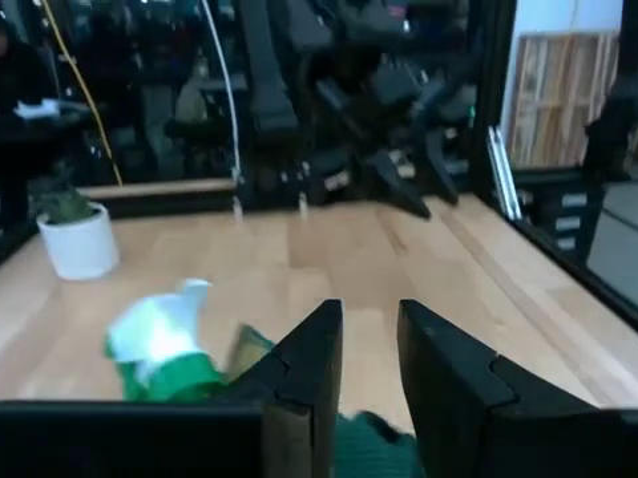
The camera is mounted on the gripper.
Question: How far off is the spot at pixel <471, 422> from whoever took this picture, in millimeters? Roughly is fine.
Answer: 62

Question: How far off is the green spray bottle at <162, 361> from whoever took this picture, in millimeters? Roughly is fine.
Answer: 185

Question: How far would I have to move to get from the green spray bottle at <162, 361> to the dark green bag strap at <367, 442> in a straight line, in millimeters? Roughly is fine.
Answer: 99

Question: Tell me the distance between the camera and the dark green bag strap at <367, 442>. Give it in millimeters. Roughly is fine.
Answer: 129

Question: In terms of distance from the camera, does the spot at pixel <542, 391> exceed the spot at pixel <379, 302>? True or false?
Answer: False

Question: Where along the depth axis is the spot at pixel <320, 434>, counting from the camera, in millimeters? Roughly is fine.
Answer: 65

